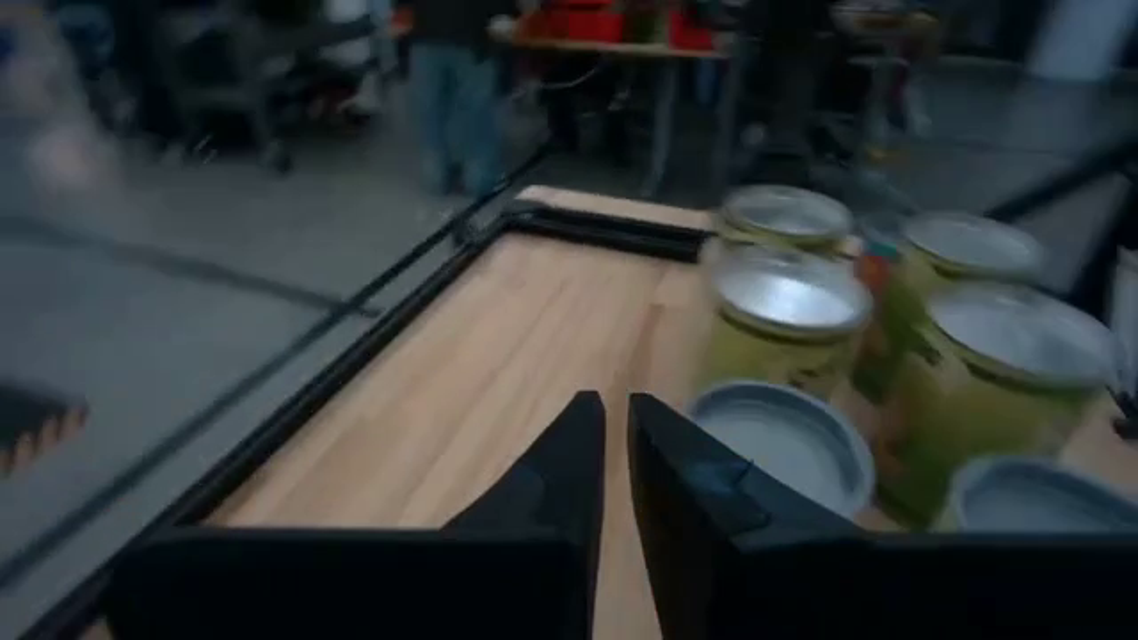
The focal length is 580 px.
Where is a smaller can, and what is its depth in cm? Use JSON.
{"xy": [792, 301], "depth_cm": 25.2}
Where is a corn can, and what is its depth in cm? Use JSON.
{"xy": [772, 214], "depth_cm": 31.5}
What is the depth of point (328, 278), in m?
2.378
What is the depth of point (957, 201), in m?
3.075
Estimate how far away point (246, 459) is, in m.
0.466
